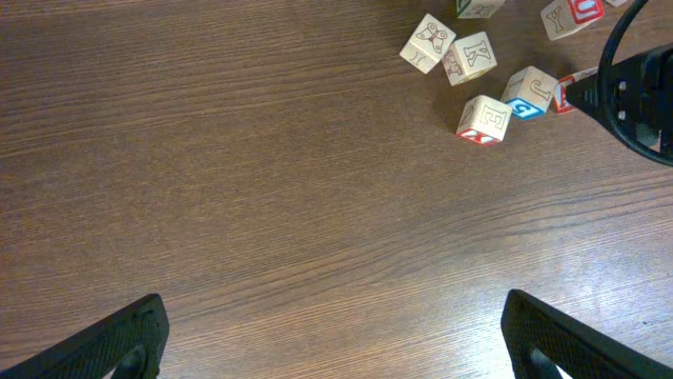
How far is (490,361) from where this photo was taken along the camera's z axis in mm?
310

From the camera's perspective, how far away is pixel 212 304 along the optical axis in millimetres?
285

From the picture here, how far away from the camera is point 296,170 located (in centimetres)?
29.6

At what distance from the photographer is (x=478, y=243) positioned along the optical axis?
312 millimetres

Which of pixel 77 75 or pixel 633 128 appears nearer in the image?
pixel 633 128

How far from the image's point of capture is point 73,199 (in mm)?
276

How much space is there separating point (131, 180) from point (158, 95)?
74 millimetres

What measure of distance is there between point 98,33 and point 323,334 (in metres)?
0.32

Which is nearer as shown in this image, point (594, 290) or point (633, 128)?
point (633, 128)

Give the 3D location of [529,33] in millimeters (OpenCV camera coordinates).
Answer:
(183, -150, 323)

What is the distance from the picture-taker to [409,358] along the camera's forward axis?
302mm

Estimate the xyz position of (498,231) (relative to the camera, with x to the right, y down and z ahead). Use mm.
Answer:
(149, 38, 314)

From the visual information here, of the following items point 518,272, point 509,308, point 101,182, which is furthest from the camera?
point 518,272

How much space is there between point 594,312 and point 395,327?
0.20 metres

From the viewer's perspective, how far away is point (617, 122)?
0.25 meters

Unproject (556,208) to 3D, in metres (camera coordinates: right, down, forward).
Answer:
(0.208, 0.018, 0.321)

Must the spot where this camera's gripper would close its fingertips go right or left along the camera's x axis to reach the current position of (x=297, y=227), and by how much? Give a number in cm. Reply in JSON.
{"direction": "left", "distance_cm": 3.4}

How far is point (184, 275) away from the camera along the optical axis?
0.28 meters

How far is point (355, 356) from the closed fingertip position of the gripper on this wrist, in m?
0.23

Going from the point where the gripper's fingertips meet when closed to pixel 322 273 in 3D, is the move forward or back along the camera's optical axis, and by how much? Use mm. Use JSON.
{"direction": "forward", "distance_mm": 201}

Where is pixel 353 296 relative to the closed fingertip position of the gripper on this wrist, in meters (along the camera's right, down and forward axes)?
(0.015, 0.059, 0.203)

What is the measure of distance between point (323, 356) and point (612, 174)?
0.32 meters

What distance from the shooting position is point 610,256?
1.070 feet

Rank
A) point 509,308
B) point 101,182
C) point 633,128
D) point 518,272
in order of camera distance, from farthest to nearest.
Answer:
point 518,272
point 101,182
point 633,128
point 509,308

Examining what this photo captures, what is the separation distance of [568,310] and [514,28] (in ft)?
0.89

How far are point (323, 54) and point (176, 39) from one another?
0.412 ft
